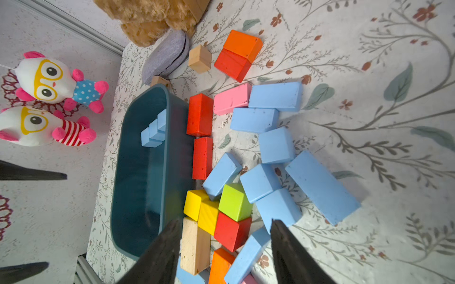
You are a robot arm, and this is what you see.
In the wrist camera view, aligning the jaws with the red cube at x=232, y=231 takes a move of 0.6 cm right and 7.7 cm down.
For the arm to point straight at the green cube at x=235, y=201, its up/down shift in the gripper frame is 5.3 cm down.
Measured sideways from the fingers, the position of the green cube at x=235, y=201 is 1.0 cm right.
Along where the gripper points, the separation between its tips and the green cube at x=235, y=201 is 7.1 cm.
